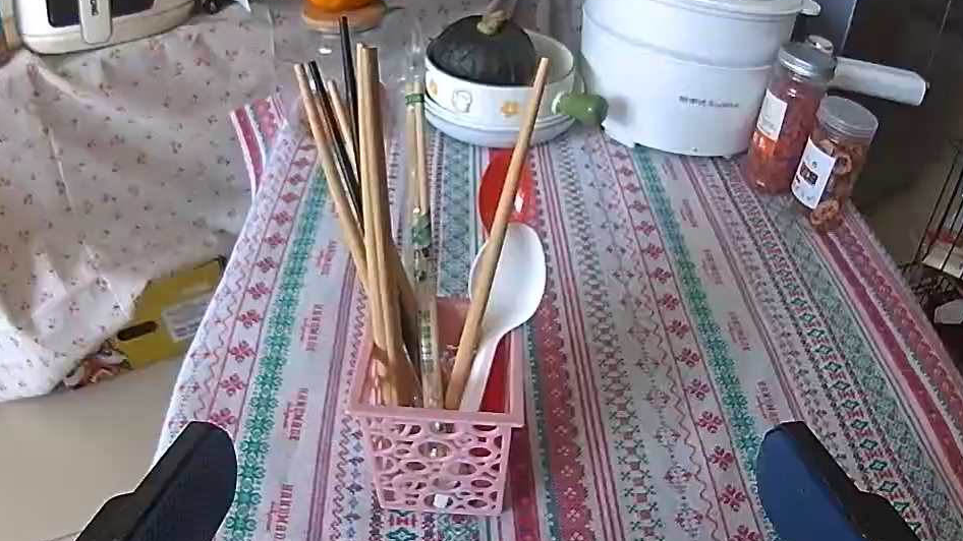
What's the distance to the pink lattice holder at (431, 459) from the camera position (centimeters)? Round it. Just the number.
29
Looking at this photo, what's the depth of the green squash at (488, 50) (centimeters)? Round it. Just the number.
58
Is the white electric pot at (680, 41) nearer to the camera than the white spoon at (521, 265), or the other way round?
white spoon
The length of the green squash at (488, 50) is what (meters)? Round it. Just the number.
0.10
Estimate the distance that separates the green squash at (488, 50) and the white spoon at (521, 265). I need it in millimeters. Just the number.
344
